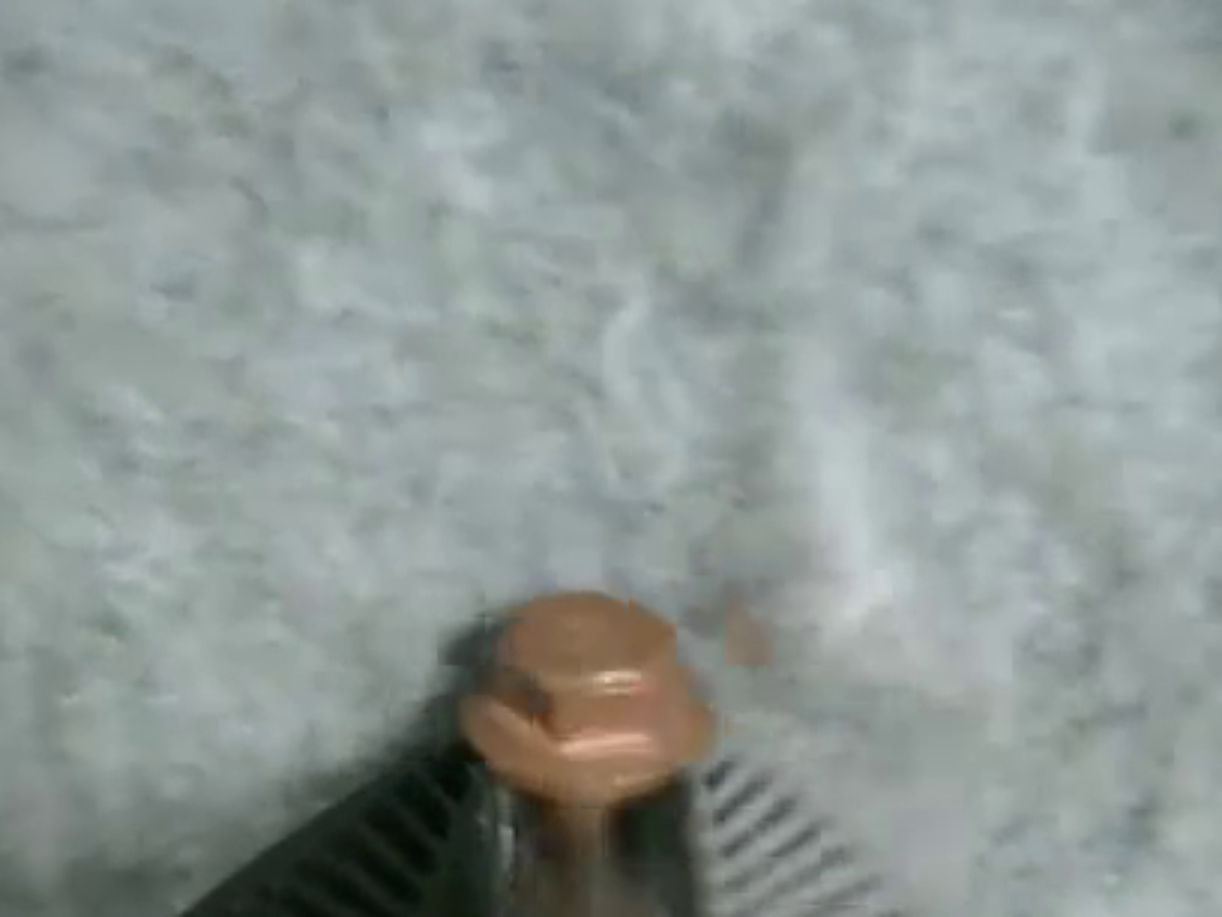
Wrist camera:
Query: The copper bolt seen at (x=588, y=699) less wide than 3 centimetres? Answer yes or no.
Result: yes
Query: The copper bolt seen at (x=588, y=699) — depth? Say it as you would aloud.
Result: eleven centimetres
